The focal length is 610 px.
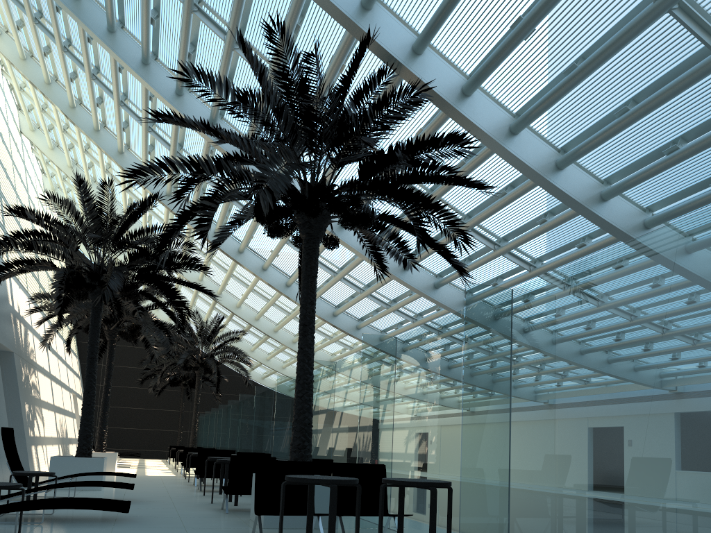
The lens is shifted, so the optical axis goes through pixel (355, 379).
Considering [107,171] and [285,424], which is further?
[107,171]

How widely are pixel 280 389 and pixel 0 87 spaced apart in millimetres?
15964

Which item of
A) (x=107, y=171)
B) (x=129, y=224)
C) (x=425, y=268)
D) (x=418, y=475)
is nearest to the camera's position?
(x=418, y=475)

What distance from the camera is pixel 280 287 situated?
20.6 m

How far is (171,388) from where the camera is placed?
122ft

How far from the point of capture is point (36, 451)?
674 inches

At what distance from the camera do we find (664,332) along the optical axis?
406cm

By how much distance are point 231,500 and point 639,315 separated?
8467 mm

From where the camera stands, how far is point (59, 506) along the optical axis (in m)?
4.96

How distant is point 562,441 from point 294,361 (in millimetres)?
25816

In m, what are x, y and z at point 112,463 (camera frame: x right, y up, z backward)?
(-7.21, -2.52, -17.98)

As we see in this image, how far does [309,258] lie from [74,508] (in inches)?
197

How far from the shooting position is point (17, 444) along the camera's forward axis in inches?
620

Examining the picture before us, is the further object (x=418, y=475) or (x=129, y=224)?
(x=129, y=224)

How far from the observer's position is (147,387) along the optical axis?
36.7 m

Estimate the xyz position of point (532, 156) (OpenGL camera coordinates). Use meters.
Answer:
(2.79, 3.52, -9.57)

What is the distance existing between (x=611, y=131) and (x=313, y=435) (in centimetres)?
672

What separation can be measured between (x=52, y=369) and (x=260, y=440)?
11.5 m

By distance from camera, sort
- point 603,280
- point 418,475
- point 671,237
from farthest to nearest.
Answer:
point 418,475 → point 603,280 → point 671,237

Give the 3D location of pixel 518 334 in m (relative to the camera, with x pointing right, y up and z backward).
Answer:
(1.53, 0.42, -5.68)

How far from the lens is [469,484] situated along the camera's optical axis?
18.0 ft

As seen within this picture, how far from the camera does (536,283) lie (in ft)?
18.0

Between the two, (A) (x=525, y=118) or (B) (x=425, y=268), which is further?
(B) (x=425, y=268)
